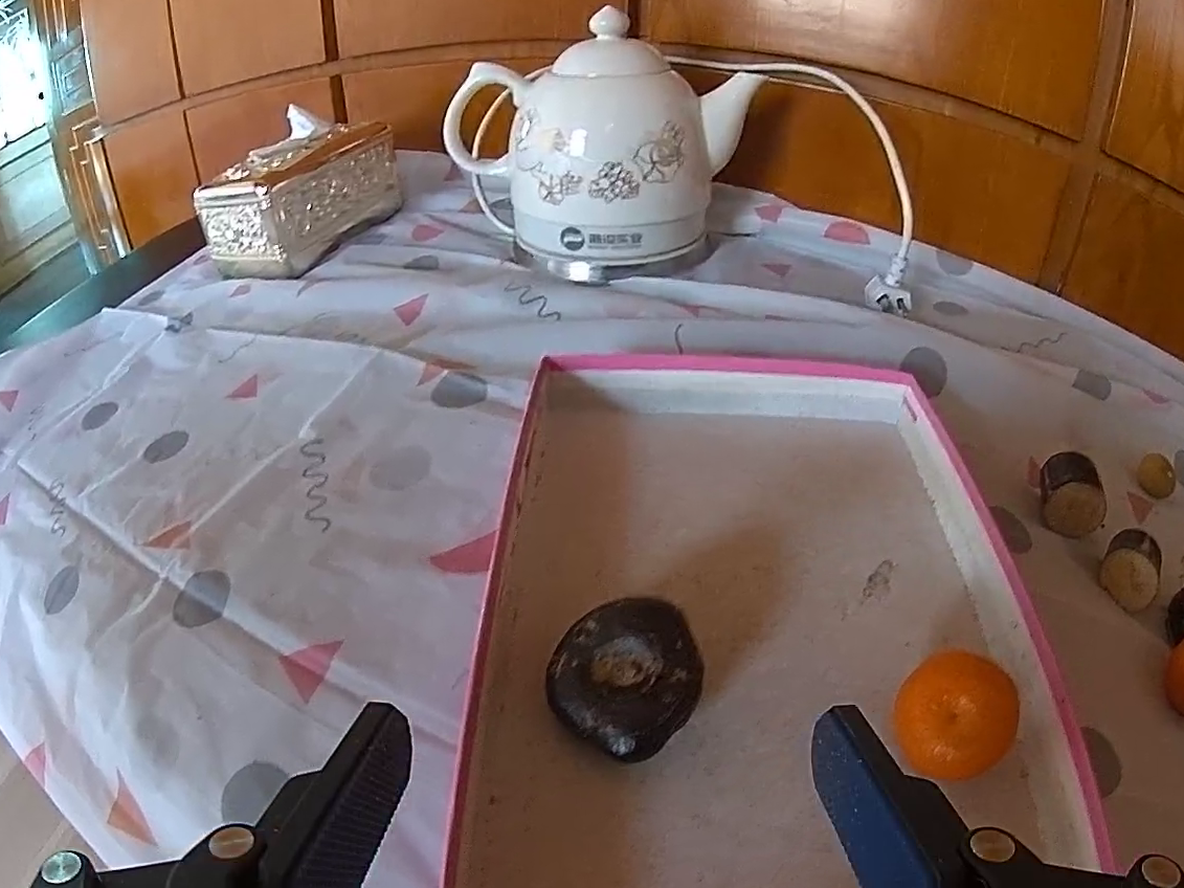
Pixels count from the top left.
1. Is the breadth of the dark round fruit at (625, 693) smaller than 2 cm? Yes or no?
No.
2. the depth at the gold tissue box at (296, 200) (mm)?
433 mm.
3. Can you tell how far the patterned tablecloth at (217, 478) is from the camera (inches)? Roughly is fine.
11 in.
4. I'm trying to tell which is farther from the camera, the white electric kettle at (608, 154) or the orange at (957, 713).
The white electric kettle.
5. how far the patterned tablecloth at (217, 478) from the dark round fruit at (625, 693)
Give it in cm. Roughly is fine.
25 cm.
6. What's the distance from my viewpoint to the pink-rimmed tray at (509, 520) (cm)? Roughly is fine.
23 cm.
